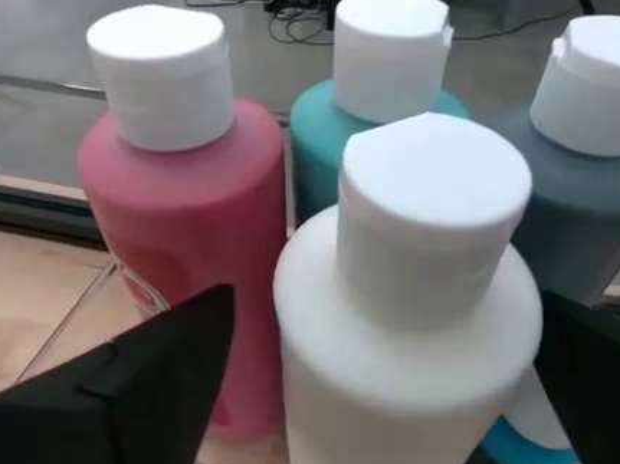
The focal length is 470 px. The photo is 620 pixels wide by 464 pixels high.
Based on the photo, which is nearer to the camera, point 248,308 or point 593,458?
point 593,458

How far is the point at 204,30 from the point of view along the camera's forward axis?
3.82 inches

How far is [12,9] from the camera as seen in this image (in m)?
2.649

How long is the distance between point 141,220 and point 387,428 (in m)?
0.068

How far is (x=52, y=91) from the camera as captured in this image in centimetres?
206.3

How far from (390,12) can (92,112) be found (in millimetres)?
2094

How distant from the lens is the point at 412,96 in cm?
10.9

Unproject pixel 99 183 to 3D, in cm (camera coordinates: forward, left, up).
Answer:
(10.7, 4.7, 1.1)

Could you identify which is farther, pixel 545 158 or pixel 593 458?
pixel 545 158

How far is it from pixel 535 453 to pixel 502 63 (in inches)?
100.59

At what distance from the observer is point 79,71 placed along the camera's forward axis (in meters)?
2.188

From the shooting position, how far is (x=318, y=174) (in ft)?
0.392

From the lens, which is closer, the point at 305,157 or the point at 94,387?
the point at 94,387

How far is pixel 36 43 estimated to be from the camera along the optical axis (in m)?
2.371

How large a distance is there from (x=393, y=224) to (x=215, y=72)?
0.185 feet

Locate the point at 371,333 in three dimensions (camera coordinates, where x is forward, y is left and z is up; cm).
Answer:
(7.9, -1.1, -1.7)

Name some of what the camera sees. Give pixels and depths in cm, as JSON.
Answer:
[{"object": "pink-red bottle", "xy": [186, 239], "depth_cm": 10.9}]

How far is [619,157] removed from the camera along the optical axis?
0.335 feet
